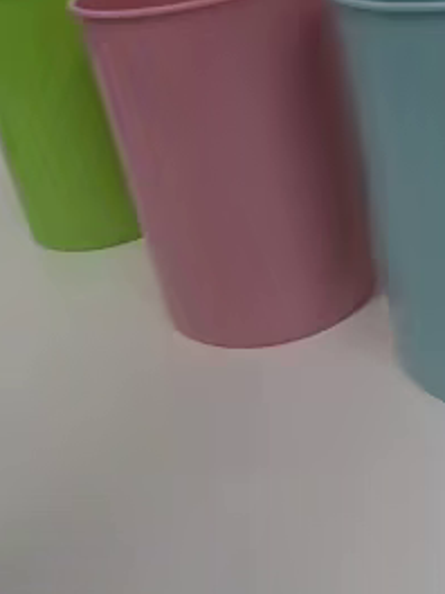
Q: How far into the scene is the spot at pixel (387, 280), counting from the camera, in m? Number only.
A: 0.475
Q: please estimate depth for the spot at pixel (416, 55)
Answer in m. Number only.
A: 0.354
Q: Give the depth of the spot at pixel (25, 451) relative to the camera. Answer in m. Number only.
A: 0.525
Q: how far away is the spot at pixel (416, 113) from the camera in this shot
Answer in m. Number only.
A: 0.371
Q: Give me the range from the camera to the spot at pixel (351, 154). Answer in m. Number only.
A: 0.517
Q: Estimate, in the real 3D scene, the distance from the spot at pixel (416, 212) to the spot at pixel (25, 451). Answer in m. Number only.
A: 0.266
